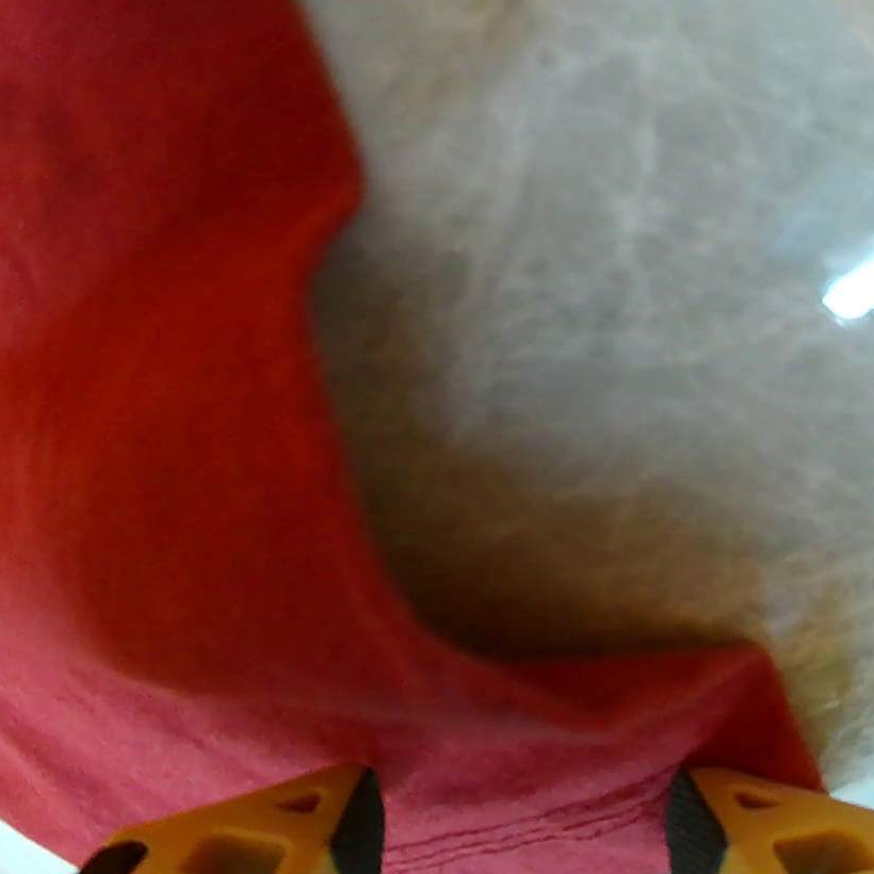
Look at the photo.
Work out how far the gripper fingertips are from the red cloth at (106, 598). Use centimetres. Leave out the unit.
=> 5.9
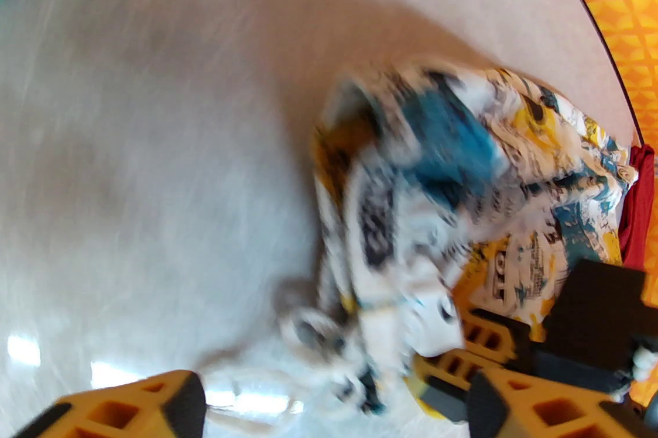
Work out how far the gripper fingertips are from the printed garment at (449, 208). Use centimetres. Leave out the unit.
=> 10.4
